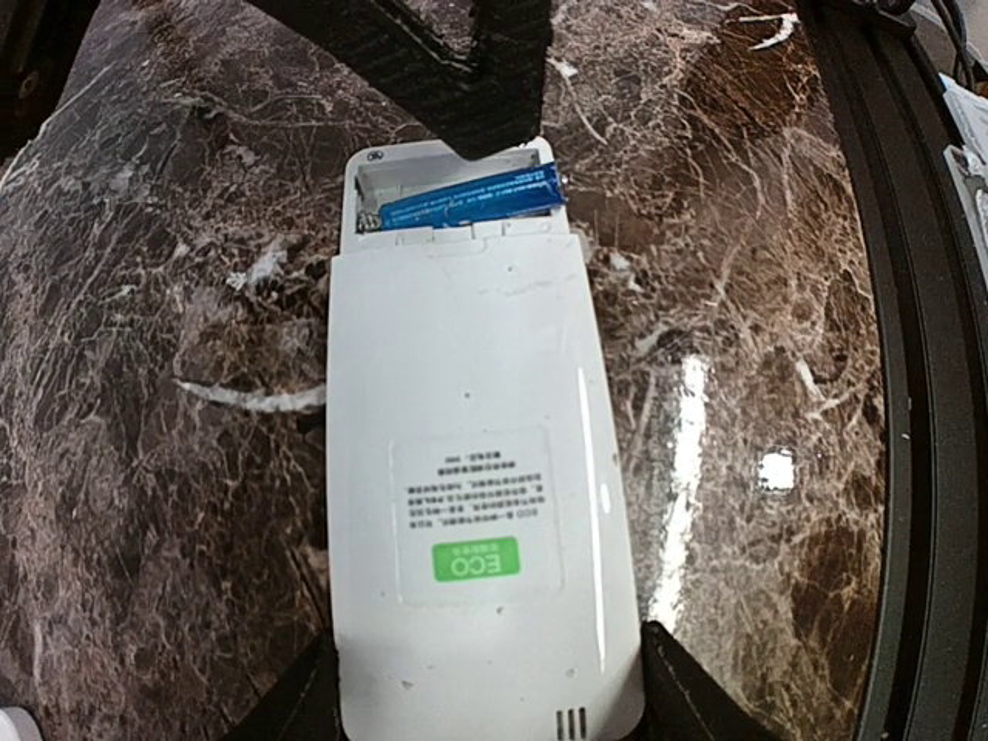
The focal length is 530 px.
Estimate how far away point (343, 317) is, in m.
0.11
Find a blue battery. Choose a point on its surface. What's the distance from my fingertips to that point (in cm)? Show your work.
Where the fingertips would meet: at (493, 652), depth: about 9.2 cm
Blue battery: at (527, 192), depth: about 11.1 cm
Forward = object depth - fingertip depth = 11.1 - 9.2 = 1.9 cm
Right of the fingertips: about 0.8 cm
Down from the fingertips: about -9.3 cm
Straight-line distance = sqrt(forward^2 + right^2 + down^2) = sqrt(1.9^2 + 0.8^2 + (-9.3)^2) = 9.5 cm
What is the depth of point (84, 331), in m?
0.13
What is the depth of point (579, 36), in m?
0.16
